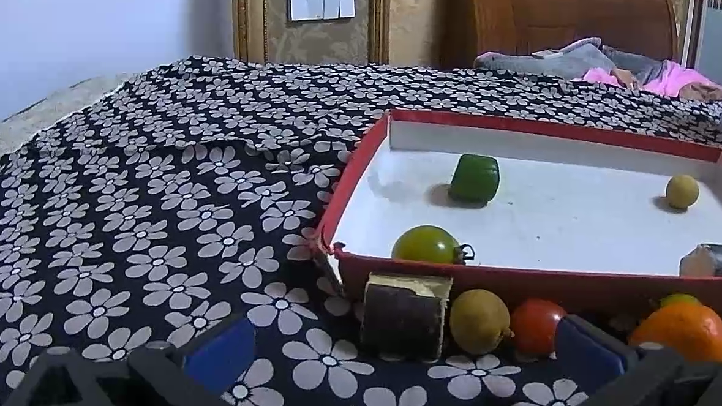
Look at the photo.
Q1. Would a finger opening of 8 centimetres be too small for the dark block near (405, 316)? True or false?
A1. false

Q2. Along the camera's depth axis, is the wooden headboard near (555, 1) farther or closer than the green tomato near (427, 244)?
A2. farther

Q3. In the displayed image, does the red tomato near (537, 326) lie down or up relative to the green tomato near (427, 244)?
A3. down

